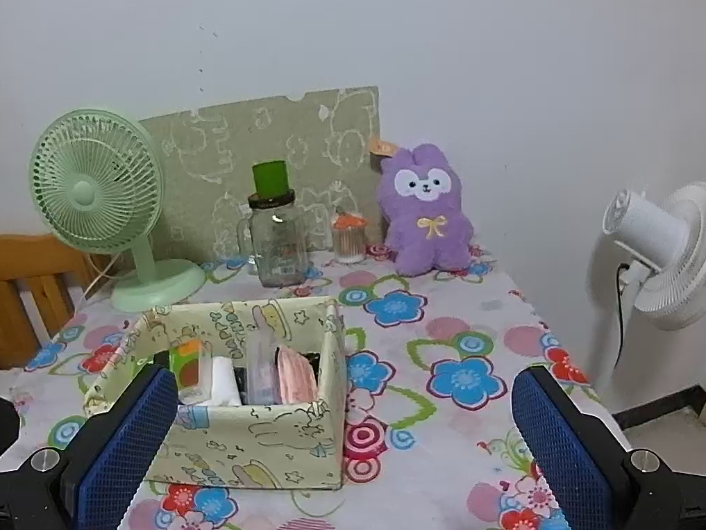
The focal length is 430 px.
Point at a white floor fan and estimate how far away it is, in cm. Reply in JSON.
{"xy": [684, 239], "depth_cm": 58.3}
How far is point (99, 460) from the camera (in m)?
0.068
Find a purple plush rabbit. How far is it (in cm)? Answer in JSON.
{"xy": [430, 233], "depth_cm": 62.9}
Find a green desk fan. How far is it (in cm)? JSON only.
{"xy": [94, 161], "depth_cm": 49.3}
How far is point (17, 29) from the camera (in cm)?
59.2
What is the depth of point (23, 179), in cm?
70.9
